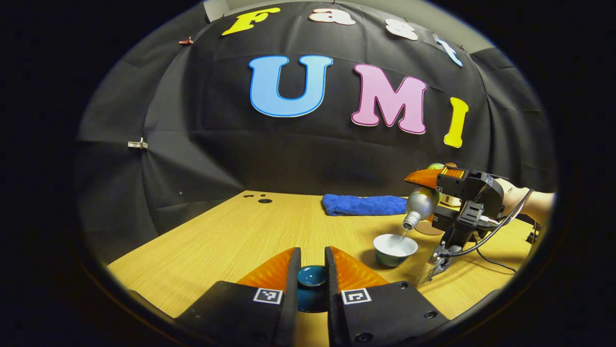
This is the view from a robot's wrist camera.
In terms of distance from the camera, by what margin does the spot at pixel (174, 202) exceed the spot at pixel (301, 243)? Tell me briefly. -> Looks like 19.8 cm.
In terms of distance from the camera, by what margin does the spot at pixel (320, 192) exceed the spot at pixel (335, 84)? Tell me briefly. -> Looks like 14.1 cm.
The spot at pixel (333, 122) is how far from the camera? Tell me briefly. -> Its depth is about 58.1 cm.
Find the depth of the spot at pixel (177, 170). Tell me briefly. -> It's 51.8 cm away.
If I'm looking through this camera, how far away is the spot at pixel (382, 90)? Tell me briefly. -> Somewhere near 53.4 cm.
